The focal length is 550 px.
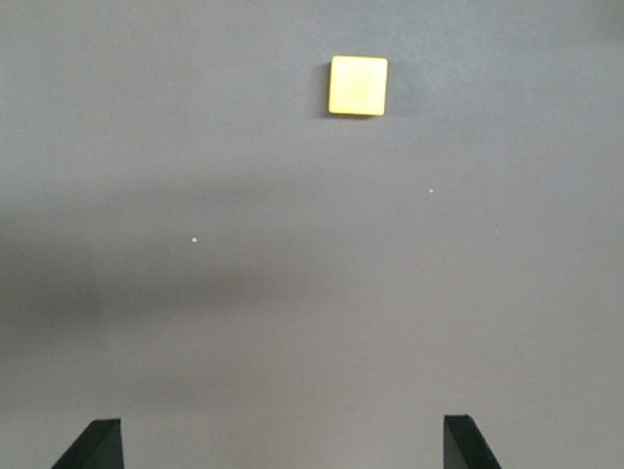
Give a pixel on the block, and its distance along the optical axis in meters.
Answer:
(360, 86), 0.487 meters

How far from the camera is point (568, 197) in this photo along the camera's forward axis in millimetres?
550

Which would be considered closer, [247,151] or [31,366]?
[247,151]

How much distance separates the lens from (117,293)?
22.55 inches

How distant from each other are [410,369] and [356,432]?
0.095 metres

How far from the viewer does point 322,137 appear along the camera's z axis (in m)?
0.538

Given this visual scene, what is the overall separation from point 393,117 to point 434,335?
0.765ft

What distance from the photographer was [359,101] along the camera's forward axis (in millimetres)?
490

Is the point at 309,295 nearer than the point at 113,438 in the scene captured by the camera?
No

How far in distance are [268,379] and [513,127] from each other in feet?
1.195

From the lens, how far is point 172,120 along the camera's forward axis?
0.534 metres

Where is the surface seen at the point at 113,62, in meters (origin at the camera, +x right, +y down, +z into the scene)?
(-0.190, -0.164, 0.522)

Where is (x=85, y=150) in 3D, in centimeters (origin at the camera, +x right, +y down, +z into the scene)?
(-22.4, -8.3, 54.0)

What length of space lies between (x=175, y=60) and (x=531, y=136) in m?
0.356

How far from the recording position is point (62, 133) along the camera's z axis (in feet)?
1.759

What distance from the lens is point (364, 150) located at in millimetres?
541

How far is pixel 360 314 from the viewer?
0.578 metres
